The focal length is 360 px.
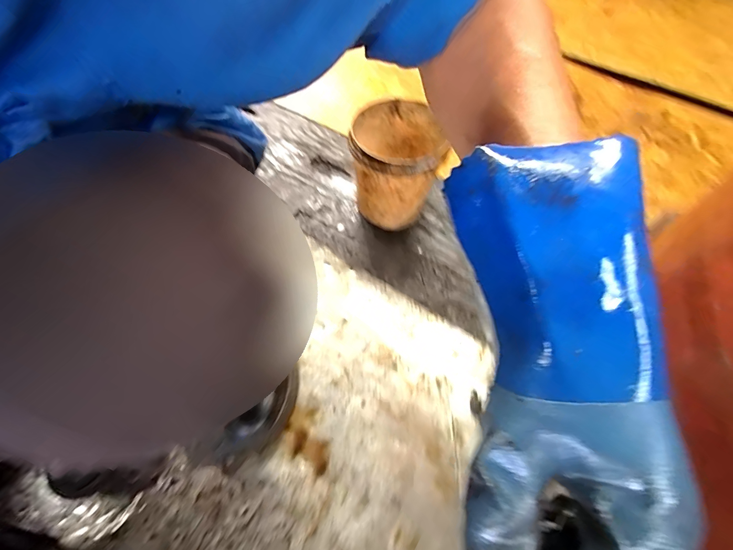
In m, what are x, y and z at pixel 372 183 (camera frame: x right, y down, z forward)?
(0.009, -0.152, 0.593)

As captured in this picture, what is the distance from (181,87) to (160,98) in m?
0.013

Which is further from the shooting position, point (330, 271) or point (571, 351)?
point (330, 271)

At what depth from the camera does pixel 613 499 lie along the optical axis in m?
0.134

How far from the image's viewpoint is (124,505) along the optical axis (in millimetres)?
460

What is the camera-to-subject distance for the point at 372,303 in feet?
1.942

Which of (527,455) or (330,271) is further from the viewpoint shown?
(330,271)

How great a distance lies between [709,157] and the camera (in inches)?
33.99

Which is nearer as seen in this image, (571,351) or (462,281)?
(571,351)

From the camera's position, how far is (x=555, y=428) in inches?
5.57

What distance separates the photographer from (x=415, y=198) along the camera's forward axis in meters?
0.609

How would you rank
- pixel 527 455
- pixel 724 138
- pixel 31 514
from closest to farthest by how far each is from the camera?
pixel 527 455, pixel 31 514, pixel 724 138

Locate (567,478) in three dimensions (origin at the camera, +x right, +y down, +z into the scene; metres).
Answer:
(0.083, 0.084, 0.148)

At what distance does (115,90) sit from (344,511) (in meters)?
0.492

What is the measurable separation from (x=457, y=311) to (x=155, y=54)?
53.1 cm

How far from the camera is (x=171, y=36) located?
17.7 centimetres

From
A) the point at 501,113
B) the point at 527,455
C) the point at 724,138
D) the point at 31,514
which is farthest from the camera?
the point at 724,138

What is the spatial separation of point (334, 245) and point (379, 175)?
0.170 meters

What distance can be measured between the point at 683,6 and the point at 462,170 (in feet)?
5.081

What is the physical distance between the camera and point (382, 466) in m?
0.480

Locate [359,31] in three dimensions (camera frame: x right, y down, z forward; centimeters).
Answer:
(-0.4, -14.2, 20.9)

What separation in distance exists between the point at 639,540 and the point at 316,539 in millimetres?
417

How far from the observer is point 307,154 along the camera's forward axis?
0.778 metres
